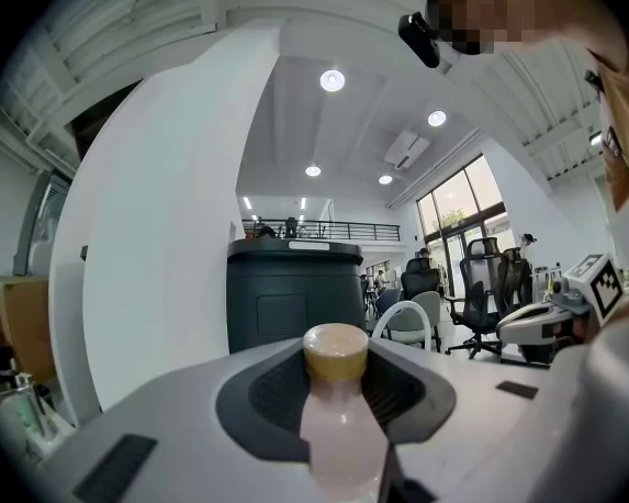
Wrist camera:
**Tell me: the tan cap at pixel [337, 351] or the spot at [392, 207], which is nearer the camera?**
The tan cap at pixel [337, 351].

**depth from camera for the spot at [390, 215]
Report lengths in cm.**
615.7 cm.

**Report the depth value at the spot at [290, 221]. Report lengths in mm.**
5751 mm.

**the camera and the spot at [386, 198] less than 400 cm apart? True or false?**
False.

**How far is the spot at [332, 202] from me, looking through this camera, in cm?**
579.4 cm.

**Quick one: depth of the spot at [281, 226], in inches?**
219.9 in.

